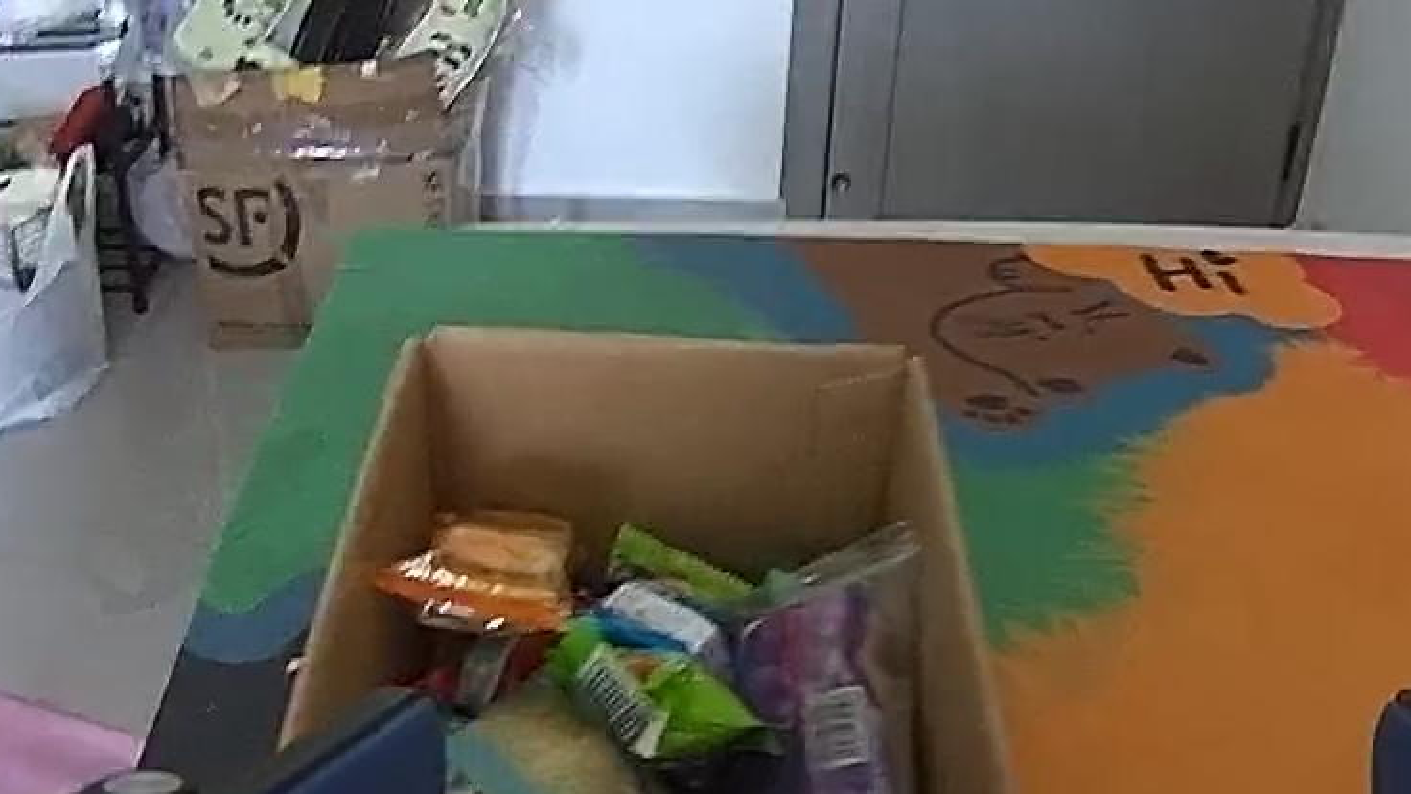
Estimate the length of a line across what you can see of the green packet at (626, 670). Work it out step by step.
Actual size ≈ 4.6 cm
Edges: (579, 622), (710, 754)
Apparent size = sqrt((710 - 579)^2 + (754 - 622)^2) = 186 px
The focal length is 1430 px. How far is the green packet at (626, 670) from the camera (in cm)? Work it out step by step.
Distance from the camera = focal length * actual size / apparent size = 1430 * 4.6 / 186 = 35.4 cm
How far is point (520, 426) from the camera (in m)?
0.424
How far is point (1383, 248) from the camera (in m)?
0.792
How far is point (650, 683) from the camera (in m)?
0.342
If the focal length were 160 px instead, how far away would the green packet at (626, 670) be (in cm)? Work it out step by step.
Distance from the camera = focal length * actual size / apparent size = 160 * 4.6 / 186 = 4.0 cm
